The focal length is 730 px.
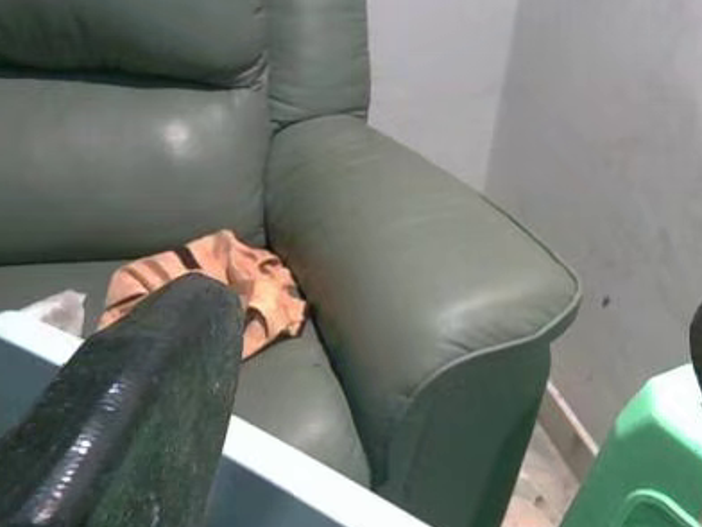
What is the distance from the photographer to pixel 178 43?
3.309ft

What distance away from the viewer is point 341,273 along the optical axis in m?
0.839

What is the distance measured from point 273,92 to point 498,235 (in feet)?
1.515

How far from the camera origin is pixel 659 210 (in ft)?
3.321

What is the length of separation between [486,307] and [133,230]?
1.706ft

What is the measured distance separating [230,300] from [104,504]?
0.132 ft

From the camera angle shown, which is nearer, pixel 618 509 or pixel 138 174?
pixel 618 509

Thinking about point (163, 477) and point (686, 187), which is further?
point (686, 187)

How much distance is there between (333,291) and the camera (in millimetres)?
837

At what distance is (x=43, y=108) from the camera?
39.23 inches

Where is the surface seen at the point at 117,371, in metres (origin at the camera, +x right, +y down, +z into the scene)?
(-0.022, 0.010, 0.072)

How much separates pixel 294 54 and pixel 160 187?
0.284 metres

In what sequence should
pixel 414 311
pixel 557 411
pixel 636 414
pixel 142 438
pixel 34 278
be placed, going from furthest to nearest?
pixel 557 411 → pixel 34 278 → pixel 414 311 → pixel 636 414 → pixel 142 438

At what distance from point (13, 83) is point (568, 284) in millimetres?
763

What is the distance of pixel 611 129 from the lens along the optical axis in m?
1.121

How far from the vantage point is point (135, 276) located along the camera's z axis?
2.915 ft

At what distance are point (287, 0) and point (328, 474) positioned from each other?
86.7cm

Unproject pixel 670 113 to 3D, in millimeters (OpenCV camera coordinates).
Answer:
(449, -210, 991)

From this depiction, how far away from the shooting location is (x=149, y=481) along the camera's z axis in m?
0.070

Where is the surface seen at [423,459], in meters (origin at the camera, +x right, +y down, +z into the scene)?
(0.075, 0.202, 0.747)

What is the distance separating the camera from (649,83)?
3.387 ft

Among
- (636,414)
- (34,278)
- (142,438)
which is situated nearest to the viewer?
(142,438)

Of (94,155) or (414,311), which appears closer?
(414,311)
